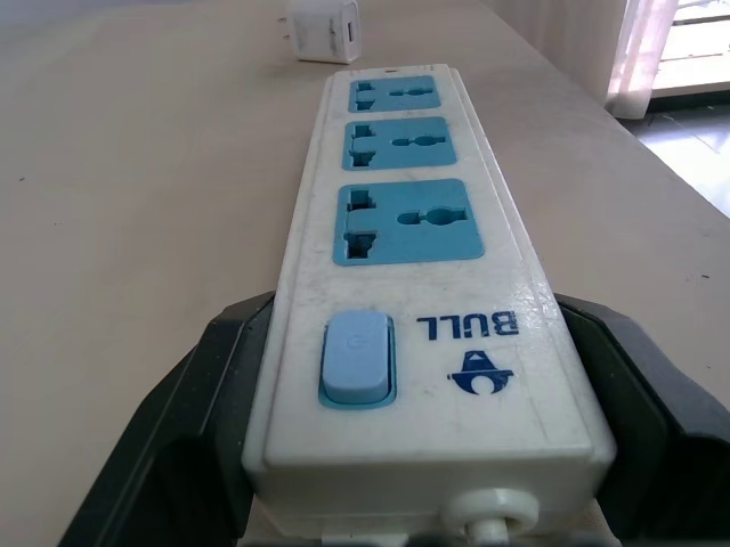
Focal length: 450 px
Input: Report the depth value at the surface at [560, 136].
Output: 19.9 centimeters
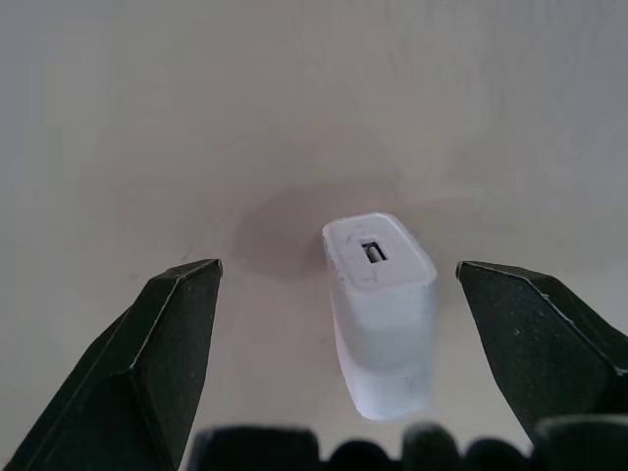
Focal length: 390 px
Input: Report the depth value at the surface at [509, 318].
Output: 8.2 centimeters
